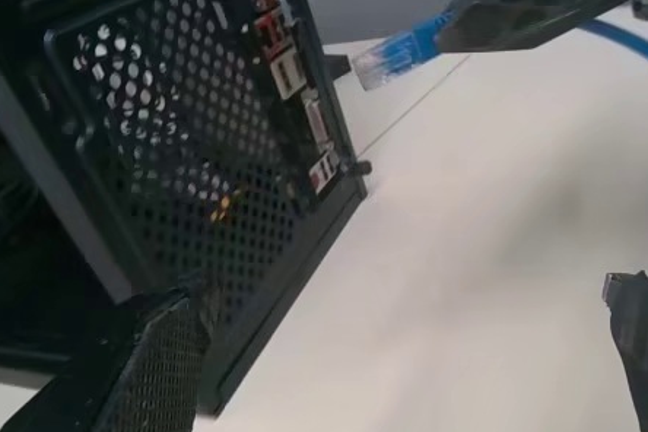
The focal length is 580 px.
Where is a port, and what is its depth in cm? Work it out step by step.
Location: (285, 67)
Opposite edges: (281, 54), (295, 91)
Span in the image = √((295 − 281)² + (91 − 54)²) = 40 px
Actual span ≈ 2.0 cm
Depth = focal length × actual span / span in the image = 580 × 2.0 / 40 = 29.0 cm
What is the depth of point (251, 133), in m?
0.272
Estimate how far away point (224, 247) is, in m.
0.255
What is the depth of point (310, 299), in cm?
30.6
